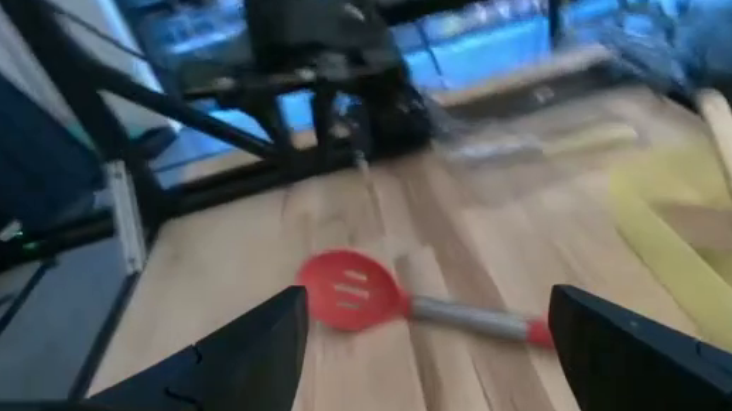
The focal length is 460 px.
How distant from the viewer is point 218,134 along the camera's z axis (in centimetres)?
64.1

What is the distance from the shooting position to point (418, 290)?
0.439m

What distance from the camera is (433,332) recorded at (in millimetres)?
392

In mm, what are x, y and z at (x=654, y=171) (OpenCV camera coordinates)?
(270, -32, 411)

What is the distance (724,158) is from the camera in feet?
1.218

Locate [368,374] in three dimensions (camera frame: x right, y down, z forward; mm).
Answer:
(2, 142, 377)

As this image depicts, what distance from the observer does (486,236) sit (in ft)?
1.553

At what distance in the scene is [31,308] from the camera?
2.223 metres

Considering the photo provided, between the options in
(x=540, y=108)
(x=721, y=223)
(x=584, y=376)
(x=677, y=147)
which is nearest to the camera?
(x=584, y=376)

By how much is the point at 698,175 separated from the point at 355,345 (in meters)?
0.358

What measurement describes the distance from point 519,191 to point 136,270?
49.4 centimetres

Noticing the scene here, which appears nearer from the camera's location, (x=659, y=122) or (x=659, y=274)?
(x=659, y=274)

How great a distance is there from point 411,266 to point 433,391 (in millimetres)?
148

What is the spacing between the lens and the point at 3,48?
116.00 inches

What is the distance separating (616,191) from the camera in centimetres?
40.1

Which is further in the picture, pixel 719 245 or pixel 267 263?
pixel 267 263

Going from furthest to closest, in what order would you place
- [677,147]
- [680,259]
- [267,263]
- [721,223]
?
[267,263], [677,147], [721,223], [680,259]

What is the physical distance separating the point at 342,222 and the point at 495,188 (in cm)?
18.9

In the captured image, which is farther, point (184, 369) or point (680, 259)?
point (680, 259)

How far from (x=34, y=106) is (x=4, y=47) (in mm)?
402

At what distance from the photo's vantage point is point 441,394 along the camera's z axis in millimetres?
343

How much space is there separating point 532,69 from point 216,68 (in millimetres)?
588

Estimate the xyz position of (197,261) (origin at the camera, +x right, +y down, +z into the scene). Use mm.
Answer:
(-212, 72, 588)
